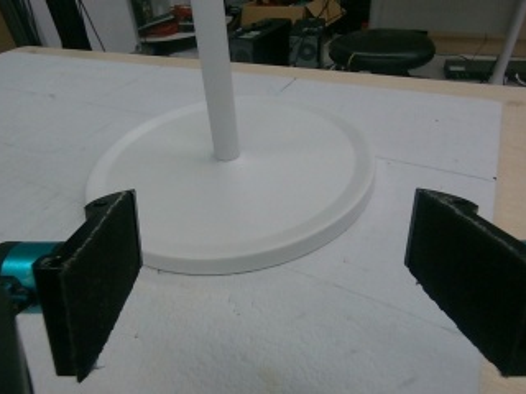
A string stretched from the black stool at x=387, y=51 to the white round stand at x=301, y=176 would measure 99.4 cm.
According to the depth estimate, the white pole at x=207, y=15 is 20.5 cm from the camera.
